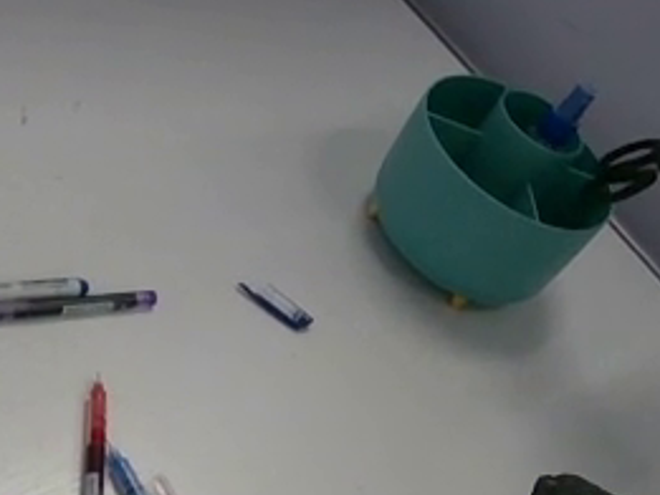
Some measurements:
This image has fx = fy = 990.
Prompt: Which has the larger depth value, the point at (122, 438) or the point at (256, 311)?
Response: The point at (256, 311).

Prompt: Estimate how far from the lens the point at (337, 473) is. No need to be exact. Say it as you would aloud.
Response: Fifty-four centimetres.

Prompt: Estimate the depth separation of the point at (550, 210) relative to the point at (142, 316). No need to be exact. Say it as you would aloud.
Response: Thirteen centimetres.

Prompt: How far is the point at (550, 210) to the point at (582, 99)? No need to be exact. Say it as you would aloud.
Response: Eight centimetres.

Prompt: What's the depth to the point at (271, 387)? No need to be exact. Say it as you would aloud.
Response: Fifty-six centimetres.

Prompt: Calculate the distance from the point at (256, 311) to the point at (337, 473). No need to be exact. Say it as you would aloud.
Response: Twelve centimetres.

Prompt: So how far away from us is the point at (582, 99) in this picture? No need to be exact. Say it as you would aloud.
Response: Sixty-four centimetres.

